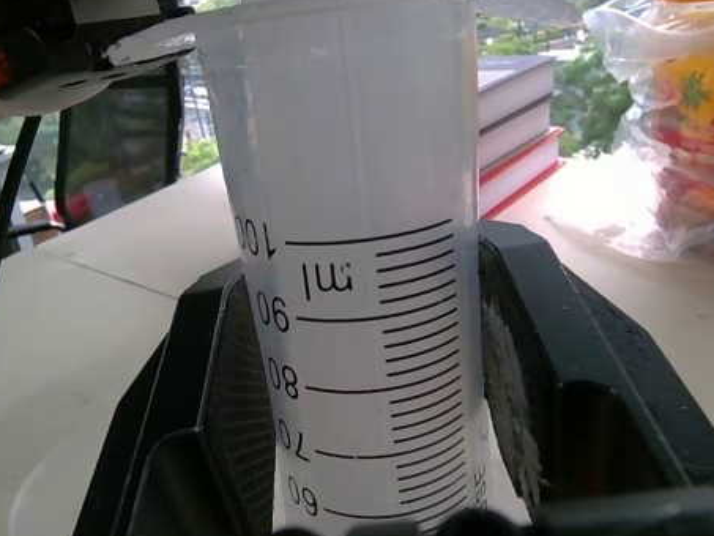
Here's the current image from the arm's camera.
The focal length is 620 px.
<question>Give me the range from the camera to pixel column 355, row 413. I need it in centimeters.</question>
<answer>8.5</answer>
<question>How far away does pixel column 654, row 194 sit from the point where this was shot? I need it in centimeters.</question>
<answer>39.9</answer>
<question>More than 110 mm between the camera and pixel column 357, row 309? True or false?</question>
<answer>false</answer>
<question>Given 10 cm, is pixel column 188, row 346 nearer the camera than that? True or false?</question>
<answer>true</answer>
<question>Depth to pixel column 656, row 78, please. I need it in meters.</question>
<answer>0.354</answer>
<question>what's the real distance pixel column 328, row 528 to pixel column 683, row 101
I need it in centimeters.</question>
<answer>34.1</answer>
